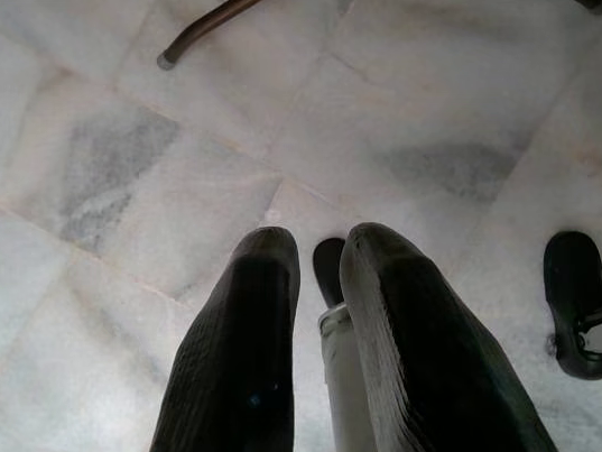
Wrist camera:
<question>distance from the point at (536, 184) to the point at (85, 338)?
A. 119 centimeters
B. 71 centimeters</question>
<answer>B</answer>
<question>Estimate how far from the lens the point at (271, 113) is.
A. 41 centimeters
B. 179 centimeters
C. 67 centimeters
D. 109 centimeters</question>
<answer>C</answer>
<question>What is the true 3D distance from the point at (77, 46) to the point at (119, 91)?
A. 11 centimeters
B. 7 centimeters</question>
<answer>A</answer>
